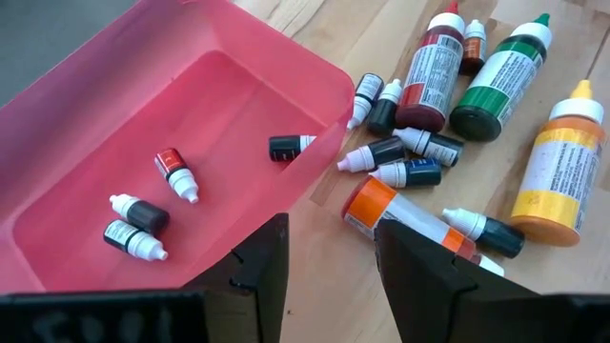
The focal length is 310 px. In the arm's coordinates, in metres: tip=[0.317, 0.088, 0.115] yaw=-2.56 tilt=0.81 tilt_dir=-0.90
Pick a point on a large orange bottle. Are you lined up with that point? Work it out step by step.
Large orange bottle: pixel (547, 215)
Spot straight below the gripper: (337, 274)
Error right in the image ≈ 0.119 m
Error up in the image ≈ 0.024 m
Image right, in the arm's axes = (cos(yaw), sin(yaw)) = (cos(-2.56), sin(-2.56)) = (-0.836, -0.549)
Image up, in the arm's axes = (-sin(yaw), cos(yaw)) = (0.549, -0.836)
Move = error right × image right + error up × image up = 0.119 × (-0.836, -0.549) + 0.024 × (0.549, -0.836) = (-0.086, -0.085) m
New position = tip + move = (0.317, 0.088) + (-0.086, -0.085) = (0.231, 0.003) m
Length of the move = √((-0.086)² + (-0.085)²) = 0.121 m
Lined up (within 0.02 m)? 0.121 ≥ 0.02, so no
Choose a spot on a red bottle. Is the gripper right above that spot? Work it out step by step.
Red bottle: pixel (422, 112)
Spot straight below the gripper: (337, 274)
Error right in the image ≈ 0.062 m
Error up in the image ≈ 0.100 m
Image right, in the arm's axes = (cos(yaw), sin(yaw)) = (cos(-2.56), sin(-2.56)) = (-0.836, -0.549)
Image up, in the arm's axes = (-sin(yaw), cos(yaw)) = (0.549, -0.836)
Move = error right × image right + error up × image up = 0.062 × (-0.836, -0.549) + 0.100 × (0.549, -0.836) = (0.003, -0.118) m
New position = tip + move = (0.317, 0.088) + (0.003, -0.118) = (0.320, -0.030) m
Length of the move = √(0.003² + (-0.118)²) = 0.118 m
Lined up (within 0.02 m)? 0.118 ≥ 0.02, so no
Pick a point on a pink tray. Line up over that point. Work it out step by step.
Pink tray: pixel (187, 80)
Spot straight below the gripper: (337, 274)
Error right in the image ≈ -0.131 m
Error up in the image ≈ 0.171 m
Image right, in the arm's axes = (cos(yaw), sin(yaw)) = (cos(-2.56), sin(-2.56)) = (-0.836, -0.549)
Image up, in the arm's axes = (-sin(yaw), cos(yaw)) = (0.549, -0.836)
Move = error right × image right + error up × image up = -0.131 × (-0.836, -0.549) + 0.171 × (0.549, -0.836) = (0.203, -0.071) m
New position = tip + move = (0.317, 0.088) + (0.203, -0.071) = (0.520, 0.017) m
Length of the move = √(0.203² + (-0.071)²) = 0.215 m
Already lined up (within 0.02 m)? 0.215 ≥ 0.02, so no
